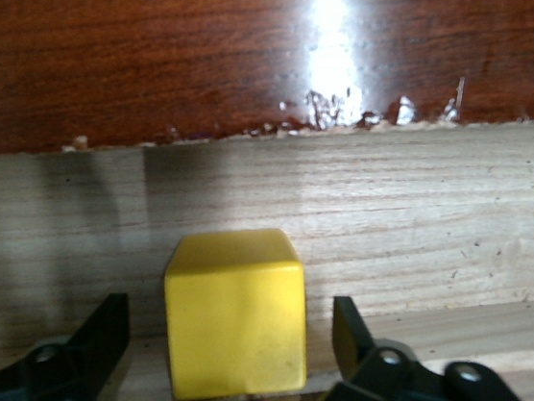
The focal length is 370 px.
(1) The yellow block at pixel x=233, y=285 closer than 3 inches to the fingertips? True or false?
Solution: True
